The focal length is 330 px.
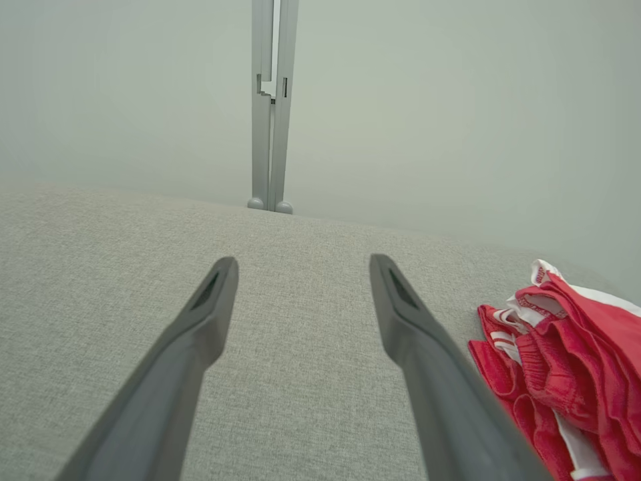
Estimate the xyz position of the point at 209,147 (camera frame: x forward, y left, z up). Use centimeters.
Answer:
(71.2, 24.7, 20.6)

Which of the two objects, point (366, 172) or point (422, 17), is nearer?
point (422, 17)

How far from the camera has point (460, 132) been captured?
0.650m

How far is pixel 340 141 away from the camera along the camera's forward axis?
682mm

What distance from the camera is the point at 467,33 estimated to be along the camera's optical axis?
566mm

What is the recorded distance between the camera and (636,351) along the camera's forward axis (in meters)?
0.201

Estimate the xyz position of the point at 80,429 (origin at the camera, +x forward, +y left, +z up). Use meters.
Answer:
(0.186, 0.148, -0.117)

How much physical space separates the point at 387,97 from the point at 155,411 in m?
0.665

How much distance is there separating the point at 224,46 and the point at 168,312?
21.64 inches

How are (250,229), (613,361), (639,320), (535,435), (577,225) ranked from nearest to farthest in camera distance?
1. (613,361)
2. (535,435)
3. (639,320)
4. (250,229)
5. (577,225)

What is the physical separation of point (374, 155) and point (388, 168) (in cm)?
3.9

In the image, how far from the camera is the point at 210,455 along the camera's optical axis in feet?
0.619

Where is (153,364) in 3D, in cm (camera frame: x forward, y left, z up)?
(6.6, 3.5, -2.6)

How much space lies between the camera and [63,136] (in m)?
0.728

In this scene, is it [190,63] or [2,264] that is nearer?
[2,264]

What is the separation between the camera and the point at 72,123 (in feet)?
2.323

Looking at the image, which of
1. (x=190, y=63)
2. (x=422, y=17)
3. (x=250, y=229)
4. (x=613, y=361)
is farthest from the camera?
(x=190, y=63)

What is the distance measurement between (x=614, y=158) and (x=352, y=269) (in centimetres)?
62.4

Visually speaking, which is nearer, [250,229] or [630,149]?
[250,229]

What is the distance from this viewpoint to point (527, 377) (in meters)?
0.228

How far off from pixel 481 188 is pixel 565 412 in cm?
57.3

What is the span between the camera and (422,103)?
2.064ft

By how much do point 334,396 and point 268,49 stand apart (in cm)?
60.5
